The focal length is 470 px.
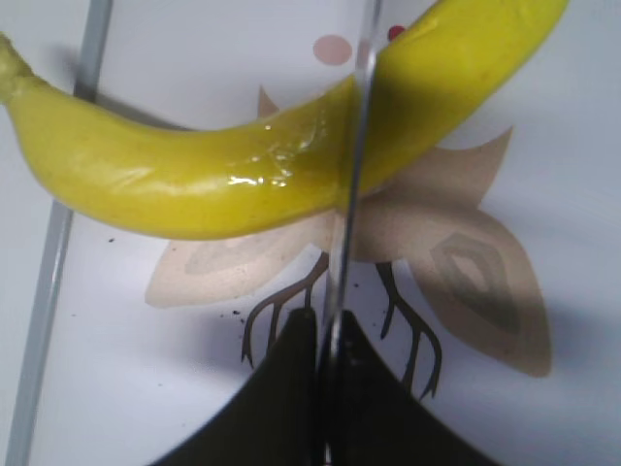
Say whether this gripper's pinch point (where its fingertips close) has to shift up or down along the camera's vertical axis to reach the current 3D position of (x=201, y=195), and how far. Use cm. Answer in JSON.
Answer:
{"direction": "up", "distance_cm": 3.9}

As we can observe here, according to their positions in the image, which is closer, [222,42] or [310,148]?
[310,148]

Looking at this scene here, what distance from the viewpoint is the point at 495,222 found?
0.157m

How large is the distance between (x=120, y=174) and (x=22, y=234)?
5.6 cm

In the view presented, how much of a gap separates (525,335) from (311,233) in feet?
0.254

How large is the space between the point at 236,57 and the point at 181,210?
6.0 centimetres

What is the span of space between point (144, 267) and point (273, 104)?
68 mm

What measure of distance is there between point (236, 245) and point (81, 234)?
0.163 ft

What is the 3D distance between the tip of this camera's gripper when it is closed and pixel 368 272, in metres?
0.042

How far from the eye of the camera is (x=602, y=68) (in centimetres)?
15.9

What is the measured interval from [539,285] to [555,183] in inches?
1.35

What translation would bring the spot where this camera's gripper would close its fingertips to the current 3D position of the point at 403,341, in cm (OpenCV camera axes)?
(2.7, 0.8, 3.6)

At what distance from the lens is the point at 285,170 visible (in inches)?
4.85

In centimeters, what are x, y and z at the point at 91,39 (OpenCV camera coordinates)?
(-7.1, -5.8, 15.5)

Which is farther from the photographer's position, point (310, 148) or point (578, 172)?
point (578, 172)

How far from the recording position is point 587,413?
15.8cm

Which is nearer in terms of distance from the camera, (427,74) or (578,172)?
(427,74)

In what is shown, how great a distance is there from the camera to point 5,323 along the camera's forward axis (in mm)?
155

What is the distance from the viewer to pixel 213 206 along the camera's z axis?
12.5 cm

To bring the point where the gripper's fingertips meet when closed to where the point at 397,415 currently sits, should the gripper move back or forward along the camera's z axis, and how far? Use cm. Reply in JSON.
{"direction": "back", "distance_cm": 4.7}

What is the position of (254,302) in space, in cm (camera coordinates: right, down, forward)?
(-1.9, 2.7, 15.6)

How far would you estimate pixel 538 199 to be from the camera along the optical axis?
0.517ft

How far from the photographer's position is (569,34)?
6.24 inches

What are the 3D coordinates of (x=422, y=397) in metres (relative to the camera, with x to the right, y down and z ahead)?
(0.036, 0.058, 0.157)

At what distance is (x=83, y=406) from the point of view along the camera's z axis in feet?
0.511
